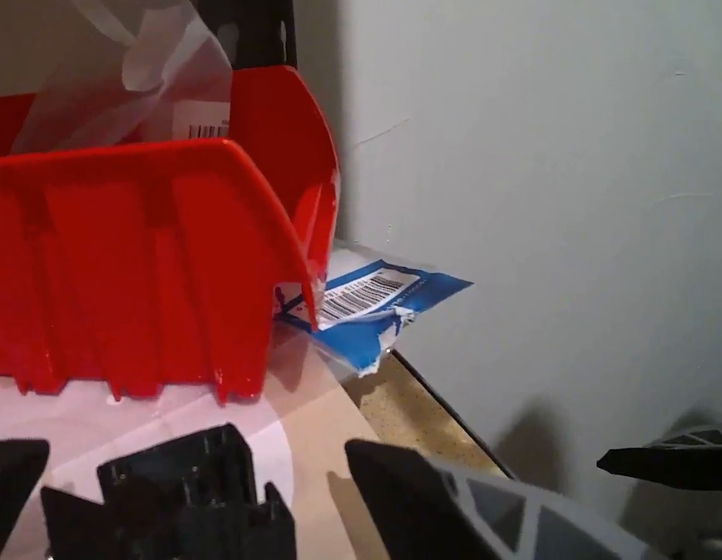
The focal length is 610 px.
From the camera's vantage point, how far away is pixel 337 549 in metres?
0.13

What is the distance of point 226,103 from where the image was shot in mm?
185

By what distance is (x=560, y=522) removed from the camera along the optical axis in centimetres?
9.0

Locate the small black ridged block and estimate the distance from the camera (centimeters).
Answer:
(173, 547), 9.5 centimeters

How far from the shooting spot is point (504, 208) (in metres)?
0.47

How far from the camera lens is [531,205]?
485 millimetres

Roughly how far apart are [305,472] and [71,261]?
0.08 meters

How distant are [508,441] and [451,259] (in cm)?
23.1

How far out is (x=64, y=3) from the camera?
10.66 inches

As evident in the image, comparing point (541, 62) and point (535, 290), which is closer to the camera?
point (541, 62)

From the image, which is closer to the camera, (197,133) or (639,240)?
(197,133)

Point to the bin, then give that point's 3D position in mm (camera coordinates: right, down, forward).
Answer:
[61, 269], at (-74, -3, 142)

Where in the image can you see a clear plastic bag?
(136,79)

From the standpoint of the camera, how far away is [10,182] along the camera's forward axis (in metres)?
0.13

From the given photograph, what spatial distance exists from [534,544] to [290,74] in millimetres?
170

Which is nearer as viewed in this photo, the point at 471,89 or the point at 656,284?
the point at 471,89

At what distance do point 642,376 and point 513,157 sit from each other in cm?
32.6

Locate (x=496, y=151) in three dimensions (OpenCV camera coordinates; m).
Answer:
(0.095, -0.088, 0.448)

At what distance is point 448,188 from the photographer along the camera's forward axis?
1.453 feet

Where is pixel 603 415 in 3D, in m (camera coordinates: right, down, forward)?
(0.249, 0.137, 0.662)
